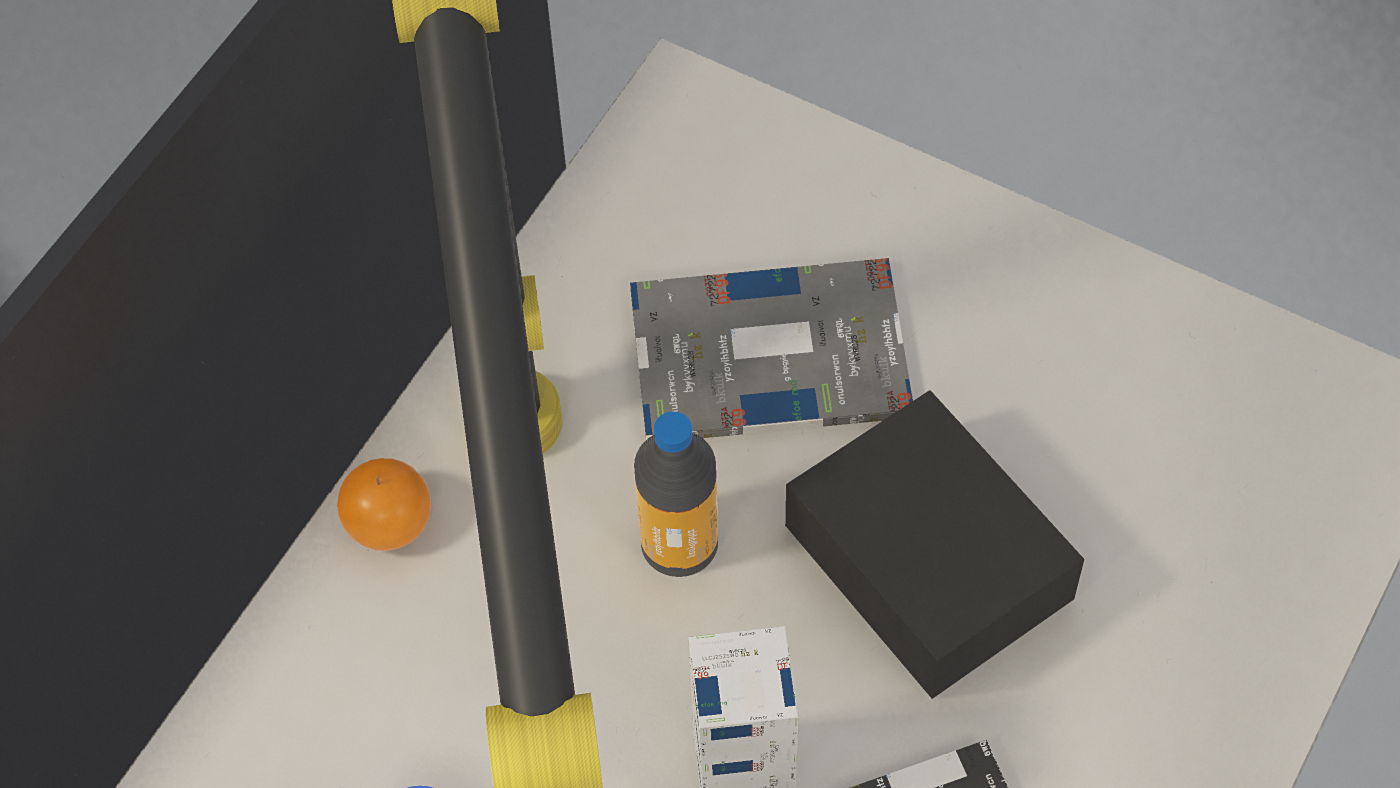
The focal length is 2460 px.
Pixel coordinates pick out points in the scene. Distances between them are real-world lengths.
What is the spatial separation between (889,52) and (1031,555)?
167.9 cm

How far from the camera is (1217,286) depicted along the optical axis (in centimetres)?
221.7

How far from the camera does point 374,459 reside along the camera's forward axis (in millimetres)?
2074

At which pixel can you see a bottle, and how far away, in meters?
(676, 498), 1.960 meters

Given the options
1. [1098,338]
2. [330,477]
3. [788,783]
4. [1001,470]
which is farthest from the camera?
[330,477]

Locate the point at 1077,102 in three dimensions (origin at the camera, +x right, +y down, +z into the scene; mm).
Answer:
(538, -415, 3503)

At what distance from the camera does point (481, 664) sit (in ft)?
6.693

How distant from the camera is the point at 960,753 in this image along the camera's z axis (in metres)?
1.978

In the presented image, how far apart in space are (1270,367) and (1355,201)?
1.320m

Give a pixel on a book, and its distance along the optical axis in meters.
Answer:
(771, 348), 2.177 meters

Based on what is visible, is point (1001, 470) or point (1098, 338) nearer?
point (1001, 470)

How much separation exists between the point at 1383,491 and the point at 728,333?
1.910 feet

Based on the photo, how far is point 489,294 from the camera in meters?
1.584

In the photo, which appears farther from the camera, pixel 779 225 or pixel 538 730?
pixel 779 225

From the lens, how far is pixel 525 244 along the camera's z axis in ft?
7.399

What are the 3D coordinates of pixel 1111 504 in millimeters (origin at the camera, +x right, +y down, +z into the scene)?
(352, 95, 2105)

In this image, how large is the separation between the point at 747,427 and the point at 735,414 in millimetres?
16

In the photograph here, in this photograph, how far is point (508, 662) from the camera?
154.4 centimetres

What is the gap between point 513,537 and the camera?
1.555 m
